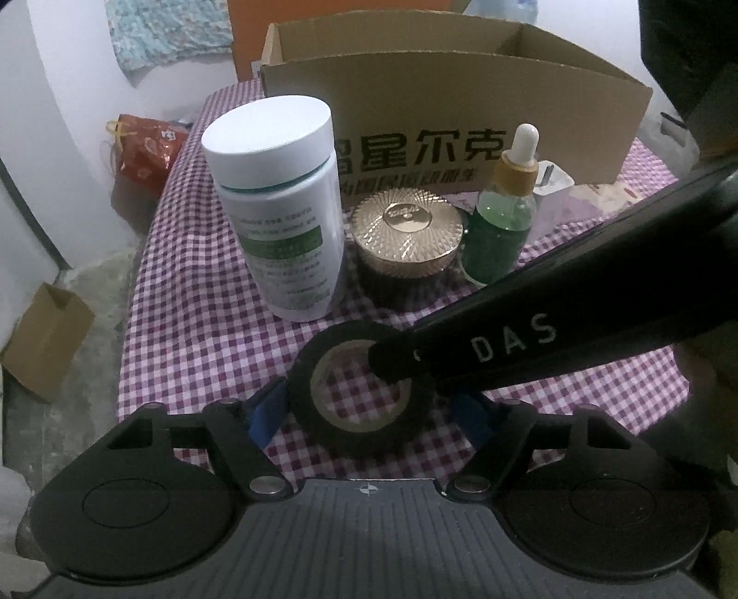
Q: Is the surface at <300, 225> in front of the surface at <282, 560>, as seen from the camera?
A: no
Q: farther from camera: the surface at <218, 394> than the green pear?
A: green pear not visible
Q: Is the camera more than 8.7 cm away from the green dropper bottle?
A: yes
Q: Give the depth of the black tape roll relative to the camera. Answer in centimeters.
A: 14.1 cm
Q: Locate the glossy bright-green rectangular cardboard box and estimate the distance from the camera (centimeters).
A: not in view
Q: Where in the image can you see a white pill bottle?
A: <277, 208>
